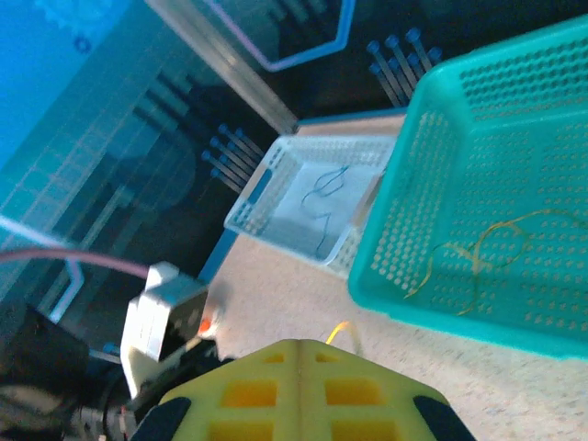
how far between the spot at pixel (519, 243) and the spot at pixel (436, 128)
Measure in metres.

0.184 metres

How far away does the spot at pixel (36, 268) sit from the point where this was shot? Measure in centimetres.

62.5 centimetres

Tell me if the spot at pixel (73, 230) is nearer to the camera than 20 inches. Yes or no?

No

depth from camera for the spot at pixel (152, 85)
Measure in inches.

28.0 inches

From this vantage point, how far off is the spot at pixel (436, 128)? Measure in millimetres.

484 millimetres

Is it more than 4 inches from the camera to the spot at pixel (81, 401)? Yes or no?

Yes

